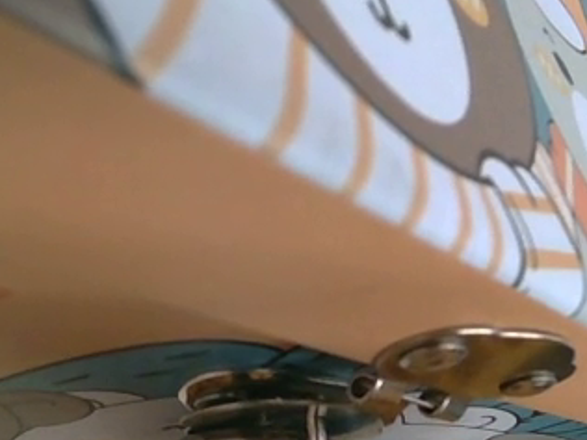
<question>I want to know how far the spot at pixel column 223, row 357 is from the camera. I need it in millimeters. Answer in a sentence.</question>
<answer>The distance between the lens and the spot at pixel column 223, row 357 is 63 mm.</answer>
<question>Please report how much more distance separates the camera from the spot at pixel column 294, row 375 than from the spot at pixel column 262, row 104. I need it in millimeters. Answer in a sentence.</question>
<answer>With the spot at pixel column 262, row 104 set to zero depth, the spot at pixel column 294, row 375 sits at 33 mm.</answer>
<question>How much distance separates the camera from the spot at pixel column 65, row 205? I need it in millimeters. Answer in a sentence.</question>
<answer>The scene depth at the spot at pixel column 65, row 205 is 39 mm.</answer>
